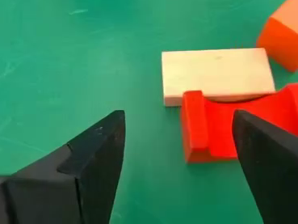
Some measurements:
### the cream bar at (217, 75), width
[centimetres]
2.9 cm

### How far is the cream bar at (217, 75) from where the picture was taken?
Options: 25.6 cm | 7.9 cm | 46.3 cm | 14.2 cm
14.2 cm

### Roughly how far is the red arch block at (220, 132) from the cream bar at (217, 75) in the actual scene? [centimetres]
3.1 cm

### What's the end-to-end length of the cream bar at (217, 75)?
Options: 2.7 cm | 5.9 cm | 12.8 cm
5.9 cm

